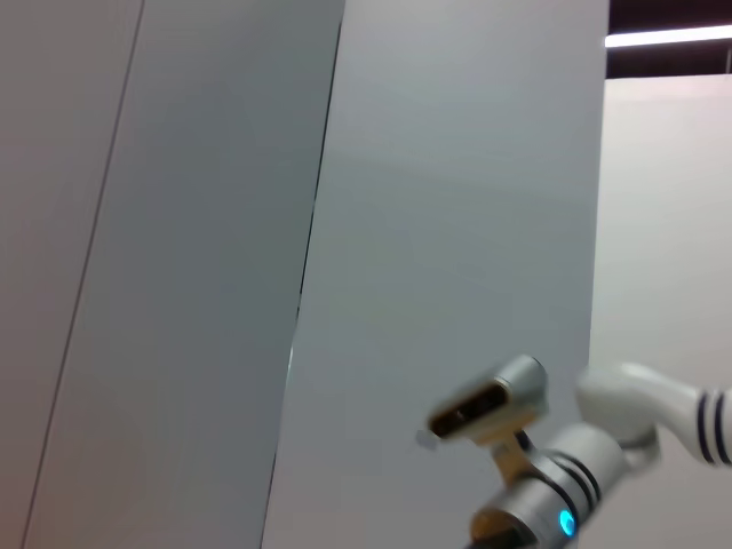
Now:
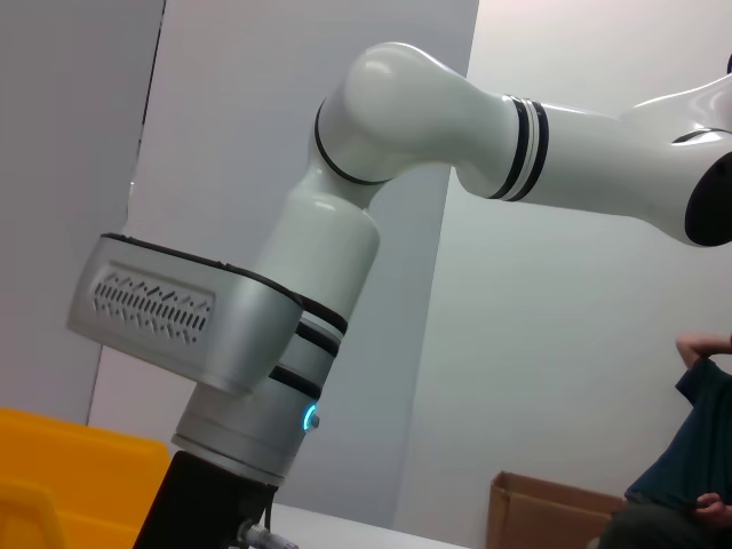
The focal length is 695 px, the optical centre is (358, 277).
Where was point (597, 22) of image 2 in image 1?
[730, 158]
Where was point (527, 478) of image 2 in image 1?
out of view
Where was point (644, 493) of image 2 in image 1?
out of view
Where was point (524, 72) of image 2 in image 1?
[659, 213]
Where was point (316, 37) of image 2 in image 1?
[447, 217]
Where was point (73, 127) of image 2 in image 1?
[242, 318]
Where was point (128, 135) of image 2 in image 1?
[286, 318]
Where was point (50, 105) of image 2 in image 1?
[225, 302]
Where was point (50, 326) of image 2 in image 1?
[222, 500]
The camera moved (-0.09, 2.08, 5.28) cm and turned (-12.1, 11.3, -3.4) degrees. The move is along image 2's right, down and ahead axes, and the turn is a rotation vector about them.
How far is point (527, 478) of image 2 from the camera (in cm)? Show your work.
Same point in image 1: out of view, so can't triangulate
Depth ≈ 273.3 cm
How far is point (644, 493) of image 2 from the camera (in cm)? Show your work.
Same point in image 1: out of view, so can't triangulate
Depth ≈ 215.8 cm
